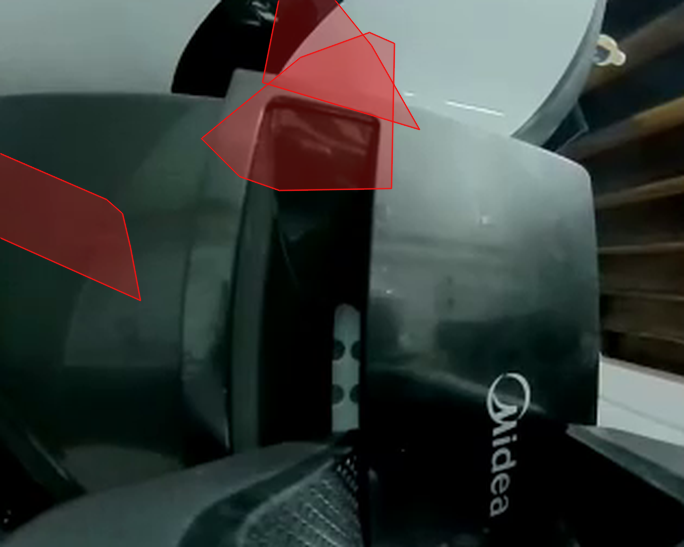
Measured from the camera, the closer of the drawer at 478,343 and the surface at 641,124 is the drawer at 478,343.
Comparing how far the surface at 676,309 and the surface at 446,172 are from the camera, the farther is the surface at 676,309.
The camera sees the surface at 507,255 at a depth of 8.2 cm.
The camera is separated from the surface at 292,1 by 26.2 cm.
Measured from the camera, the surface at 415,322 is 8.0 cm away.
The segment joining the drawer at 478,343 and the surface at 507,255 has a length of 2.7 cm.
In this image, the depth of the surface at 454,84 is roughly 31.1 cm.
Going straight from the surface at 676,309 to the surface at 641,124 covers 95.4 cm.
